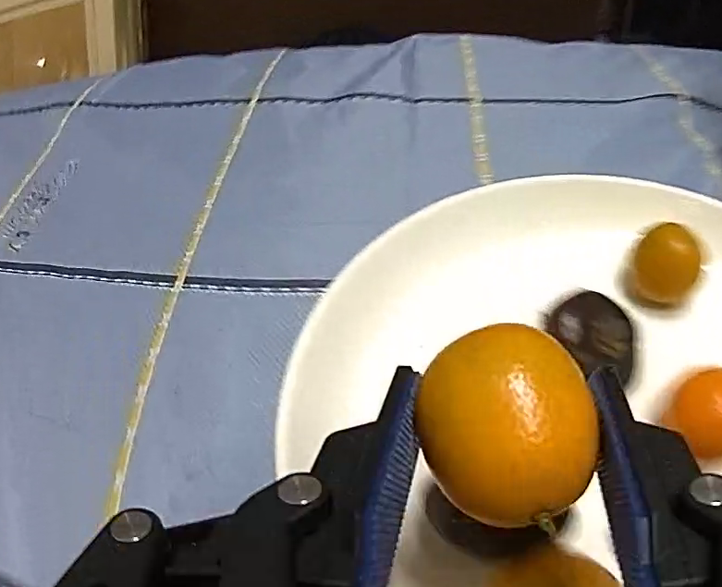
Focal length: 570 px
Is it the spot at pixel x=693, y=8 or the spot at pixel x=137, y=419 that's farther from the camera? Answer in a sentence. The spot at pixel x=693, y=8 is farther.
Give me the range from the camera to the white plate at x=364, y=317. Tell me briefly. About 22.2 cm.
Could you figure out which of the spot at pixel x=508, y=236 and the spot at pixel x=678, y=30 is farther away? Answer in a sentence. That would be the spot at pixel x=678, y=30.
